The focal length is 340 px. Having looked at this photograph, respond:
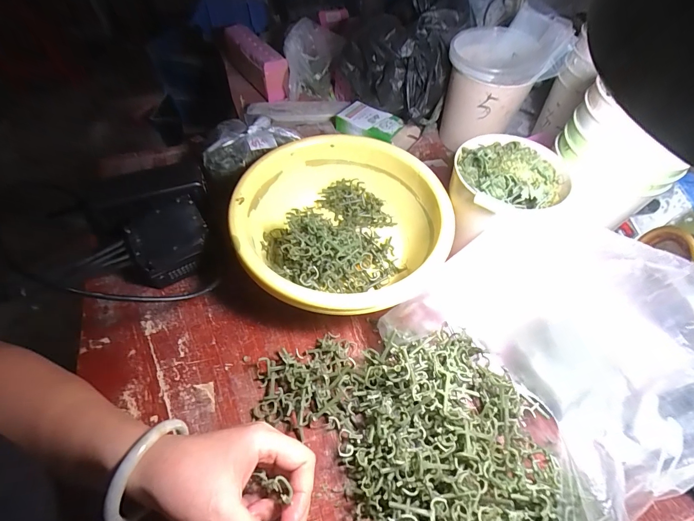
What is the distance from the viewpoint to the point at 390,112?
0.54 meters

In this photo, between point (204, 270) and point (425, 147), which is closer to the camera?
point (204, 270)

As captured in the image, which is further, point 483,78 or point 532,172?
point 483,78

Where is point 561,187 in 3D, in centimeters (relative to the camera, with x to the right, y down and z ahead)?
(22.4, -7.6, 35.5)

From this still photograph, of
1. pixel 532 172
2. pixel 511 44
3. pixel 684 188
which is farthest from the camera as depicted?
pixel 511 44

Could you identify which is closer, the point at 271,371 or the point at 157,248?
the point at 271,371

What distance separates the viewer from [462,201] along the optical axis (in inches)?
13.85

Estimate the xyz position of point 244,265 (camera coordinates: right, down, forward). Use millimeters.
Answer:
(-97, 5, 321)

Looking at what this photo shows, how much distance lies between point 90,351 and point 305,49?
0.54m

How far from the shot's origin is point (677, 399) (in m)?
0.26

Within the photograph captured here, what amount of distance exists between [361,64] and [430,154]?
0.588 feet

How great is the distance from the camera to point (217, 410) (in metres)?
0.32

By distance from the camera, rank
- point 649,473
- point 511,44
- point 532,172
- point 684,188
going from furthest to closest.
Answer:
point 511,44 > point 684,188 > point 532,172 > point 649,473

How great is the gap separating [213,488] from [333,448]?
0.377ft

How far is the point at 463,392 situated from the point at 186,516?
22.3 cm

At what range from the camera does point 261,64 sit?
1.930ft

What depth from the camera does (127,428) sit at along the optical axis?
25.8 centimetres

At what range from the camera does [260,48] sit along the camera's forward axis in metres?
0.62

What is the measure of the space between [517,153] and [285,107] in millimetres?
411

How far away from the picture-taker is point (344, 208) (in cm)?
43.4

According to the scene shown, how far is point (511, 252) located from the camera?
0.34 metres

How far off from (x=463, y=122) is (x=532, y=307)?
0.948 feet

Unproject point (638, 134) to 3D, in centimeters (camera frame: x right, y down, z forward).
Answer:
(25.9, -11.2, 30.2)
